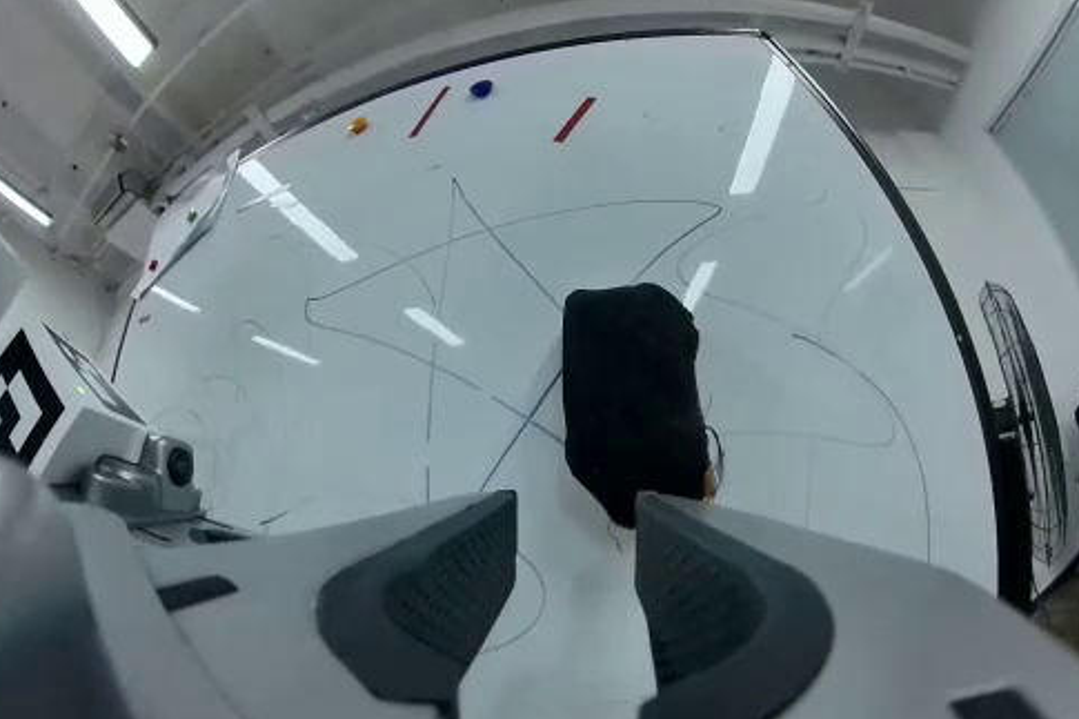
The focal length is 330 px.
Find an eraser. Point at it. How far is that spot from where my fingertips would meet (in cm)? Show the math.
Where the fingertips would meet: at (555, 487), depth ~ 10.7 cm
Eraser: at (635, 386), depth ~ 16.3 cm
Ahead = object depth - fingertip depth = 16.3 - 10.7 = 5.6 cm
Right of the fingertips ~ 3.6 cm
Down from the fingertips ~ -2.5 cm
Straight-line distance = sqrt(ahead**2 + right**2 + down**2) = sqrt(5.6**2 + 3.6**2 + (-2.5)**2) = 7.1 cm
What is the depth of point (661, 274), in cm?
23.3
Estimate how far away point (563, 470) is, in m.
0.193
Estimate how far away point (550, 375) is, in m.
0.216
